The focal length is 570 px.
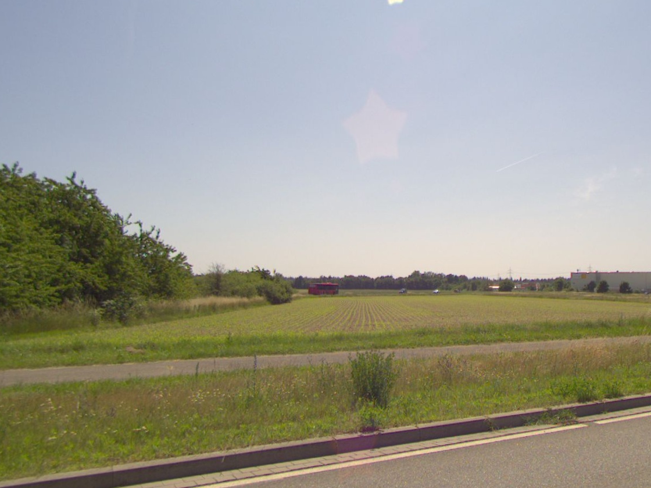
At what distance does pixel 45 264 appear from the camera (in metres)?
25.2

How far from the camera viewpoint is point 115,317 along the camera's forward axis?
3000 cm

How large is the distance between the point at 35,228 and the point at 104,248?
131 inches

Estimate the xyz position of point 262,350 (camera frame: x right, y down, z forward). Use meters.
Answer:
(-1.53, 2.57, 14.44)

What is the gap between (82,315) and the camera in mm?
27063

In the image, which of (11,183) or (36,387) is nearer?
(36,387)

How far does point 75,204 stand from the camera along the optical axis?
34885mm

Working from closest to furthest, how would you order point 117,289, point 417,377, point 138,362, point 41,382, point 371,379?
1. point 371,379
2. point 417,377
3. point 41,382
4. point 138,362
5. point 117,289

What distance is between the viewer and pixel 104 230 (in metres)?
32.0

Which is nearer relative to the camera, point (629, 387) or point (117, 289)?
point (629, 387)

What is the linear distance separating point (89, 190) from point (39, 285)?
9.45 m

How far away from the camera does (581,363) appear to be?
10150mm

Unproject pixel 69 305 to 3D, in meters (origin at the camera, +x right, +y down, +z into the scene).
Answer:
(-11.76, 2.77, 27.94)

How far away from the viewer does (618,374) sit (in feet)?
29.9

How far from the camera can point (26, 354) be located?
13.5 metres

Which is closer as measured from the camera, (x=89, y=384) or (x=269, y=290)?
(x=89, y=384)

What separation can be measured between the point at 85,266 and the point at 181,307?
36.1 feet

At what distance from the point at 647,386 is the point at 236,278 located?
70.0 meters

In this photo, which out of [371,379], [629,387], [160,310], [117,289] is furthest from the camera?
[160,310]

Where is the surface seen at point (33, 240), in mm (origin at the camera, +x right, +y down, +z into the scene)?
(-12886, -96, 27172)

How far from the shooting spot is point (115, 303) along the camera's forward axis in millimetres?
30273

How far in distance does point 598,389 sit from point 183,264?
37398 millimetres

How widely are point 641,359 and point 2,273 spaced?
20253 mm
